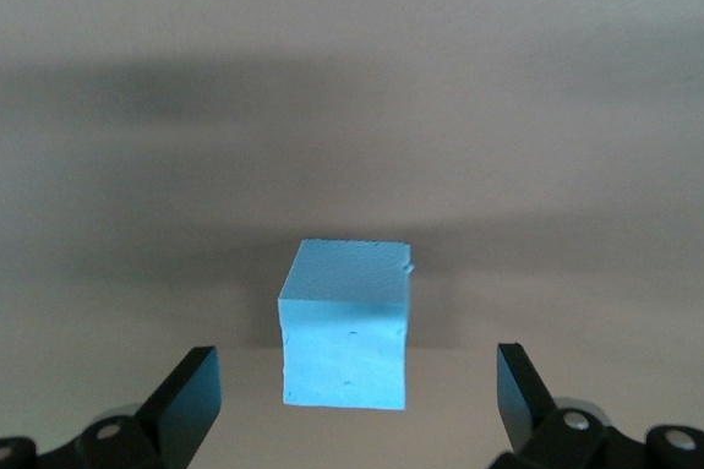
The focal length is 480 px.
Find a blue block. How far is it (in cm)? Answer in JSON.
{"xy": [344, 295], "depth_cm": 21.2}
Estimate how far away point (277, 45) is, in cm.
22.9
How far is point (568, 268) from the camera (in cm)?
26.1
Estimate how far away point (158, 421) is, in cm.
11.3
